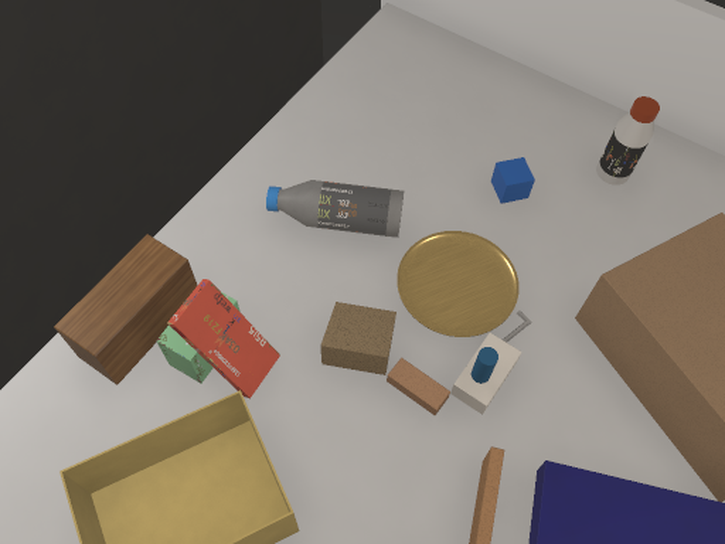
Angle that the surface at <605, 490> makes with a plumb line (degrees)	90
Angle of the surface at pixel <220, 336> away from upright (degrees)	38
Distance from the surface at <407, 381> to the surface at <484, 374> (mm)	83
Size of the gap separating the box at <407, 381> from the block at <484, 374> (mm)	5
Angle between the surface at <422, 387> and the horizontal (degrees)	1
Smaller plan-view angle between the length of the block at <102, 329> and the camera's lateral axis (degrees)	56
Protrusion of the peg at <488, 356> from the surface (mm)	48
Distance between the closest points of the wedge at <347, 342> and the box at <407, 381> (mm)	5
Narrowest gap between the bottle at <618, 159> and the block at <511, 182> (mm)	102
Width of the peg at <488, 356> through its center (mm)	20
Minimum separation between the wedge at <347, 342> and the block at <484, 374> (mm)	72
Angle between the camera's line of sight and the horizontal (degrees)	59
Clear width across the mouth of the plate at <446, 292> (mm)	139
